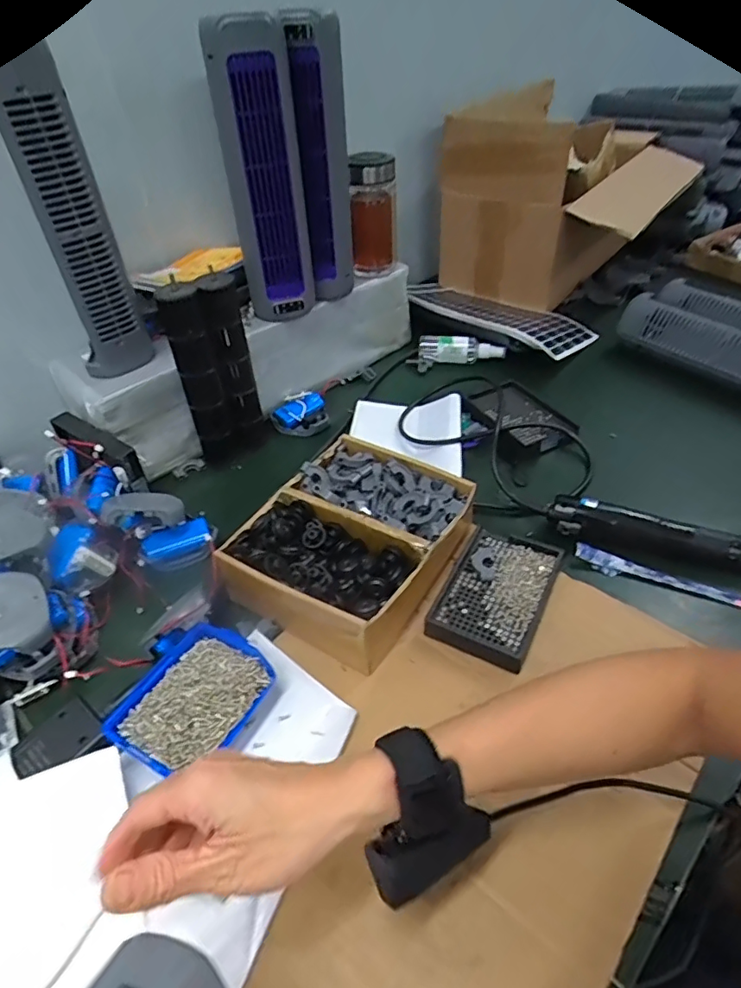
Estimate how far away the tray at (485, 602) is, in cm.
52.6
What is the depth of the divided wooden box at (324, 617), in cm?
54.7
